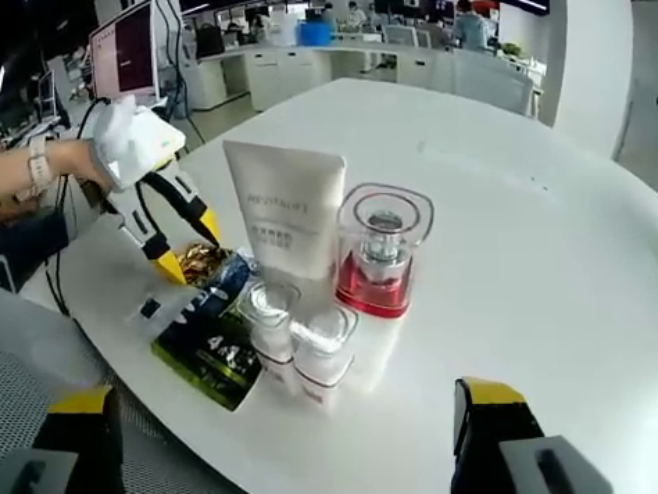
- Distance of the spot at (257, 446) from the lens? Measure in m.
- Somewhere near 0.181m.
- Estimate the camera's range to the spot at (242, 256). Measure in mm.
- It's roughly 327mm from the lens.
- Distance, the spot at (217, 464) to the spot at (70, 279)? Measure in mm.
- Roughly 348mm.
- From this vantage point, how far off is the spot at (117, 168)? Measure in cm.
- About 19.6cm from the camera.
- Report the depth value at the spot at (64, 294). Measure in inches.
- That's 11.0in.
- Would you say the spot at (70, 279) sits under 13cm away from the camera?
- no
